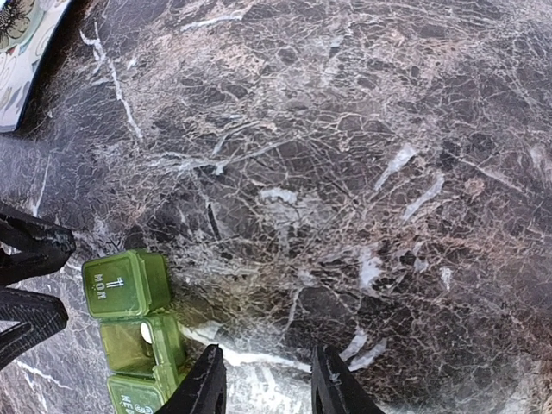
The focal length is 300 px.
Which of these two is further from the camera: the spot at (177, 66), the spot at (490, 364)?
the spot at (177, 66)
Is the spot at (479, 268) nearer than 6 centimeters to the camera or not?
no
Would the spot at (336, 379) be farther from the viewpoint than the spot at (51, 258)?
no
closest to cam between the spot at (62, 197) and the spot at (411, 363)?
the spot at (411, 363)
